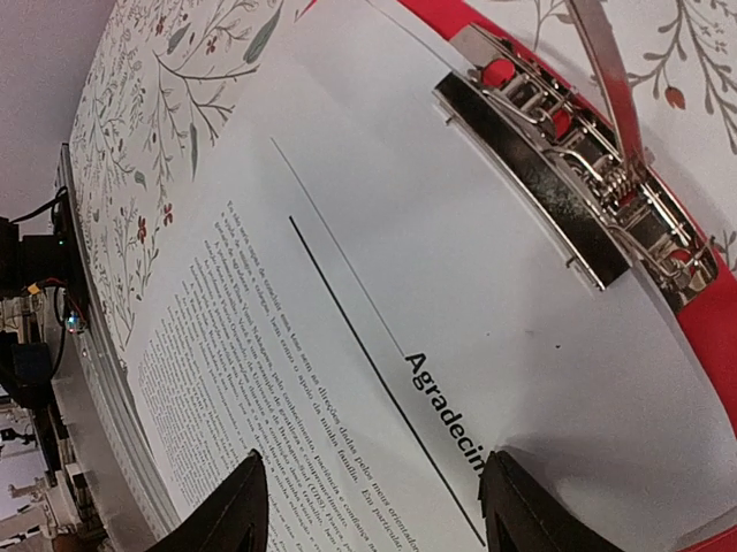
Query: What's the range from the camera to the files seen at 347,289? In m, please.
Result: 0.128 metres.
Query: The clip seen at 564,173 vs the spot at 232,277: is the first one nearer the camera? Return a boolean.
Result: True
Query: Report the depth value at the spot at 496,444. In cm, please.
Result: 9.8 centimetres.
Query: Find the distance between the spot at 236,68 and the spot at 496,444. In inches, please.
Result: 7.7 inches.
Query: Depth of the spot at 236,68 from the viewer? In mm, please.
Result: 170 millimetres.
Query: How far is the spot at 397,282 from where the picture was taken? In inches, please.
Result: 4.6 inches.
